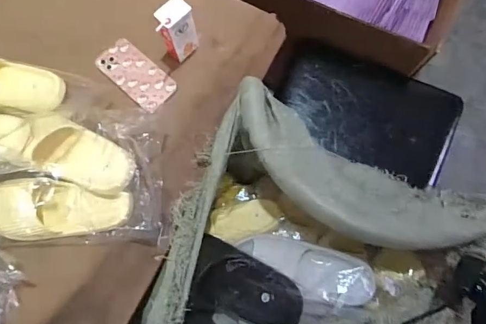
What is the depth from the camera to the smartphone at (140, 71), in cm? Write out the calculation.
Edge pixels: (107, 48), (166, 101)
Real size across the line of sight ≈ 15.6 cm
Size in the image = √((166 − 107)² + (101 − 48)²) = 79 px
Focal length ≈ 390 px
Depth = focal length × real size ÷ size in the image = 390 × 15.6 ÷ 79 = 77.0 cm
